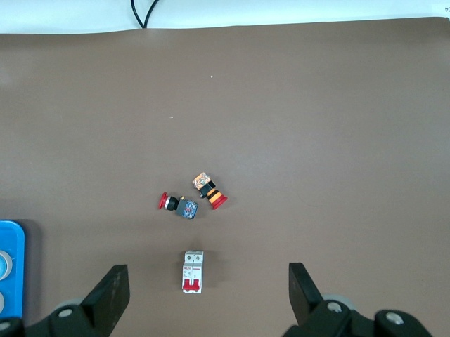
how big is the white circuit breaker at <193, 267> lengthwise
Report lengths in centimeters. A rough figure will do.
Roughly 8 cm.

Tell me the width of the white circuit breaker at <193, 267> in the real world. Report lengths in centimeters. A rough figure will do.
About 4 cm.

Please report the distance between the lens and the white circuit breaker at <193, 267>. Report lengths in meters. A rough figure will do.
The white circuit breaker at <193, 267> sits about 0.52 m away.

